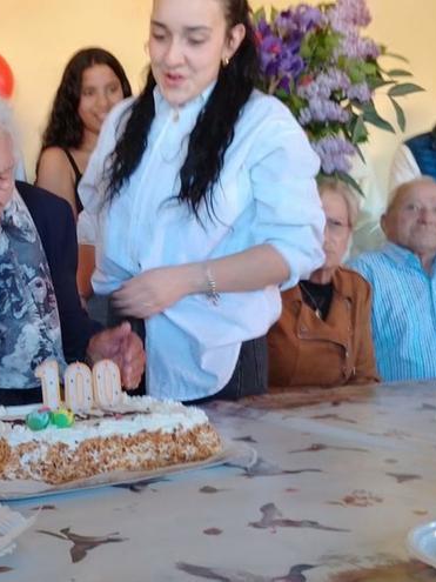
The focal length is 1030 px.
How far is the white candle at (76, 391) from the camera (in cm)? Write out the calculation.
Endpoints: (77, 362), (79, 413)
Actual size ≈ 7.9 cm
Size in the image = √((79 − 77)² + (413 − 362)²) = 51 px
Depth = focal length × actual size ÷ size in the image = 1030 × 7.9 ÷ 51 = 159.5 cm
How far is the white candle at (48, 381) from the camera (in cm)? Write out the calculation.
Endpoints: (45, 360), (57, 408)
Actual size ≈ 7.8 cm
Size in the image = √((57 − 45)² + (408 − 360)²) = 49 px
Depth = focal length × actual size ÷ size in the image = 1030 × 7.8 ÷ 49 = 164.0 cm
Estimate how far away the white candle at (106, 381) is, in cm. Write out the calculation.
Endpoints: (103, 359), (111, 406)
Actual size ≈ 7.6 cm
Size in the image = √((111 − 103)² + (406 − 359)²) = 48 px
Depth = focal length × actual size ÷ size in the image = 1030 × 7.6 ÷ 48 = 163.1 cm
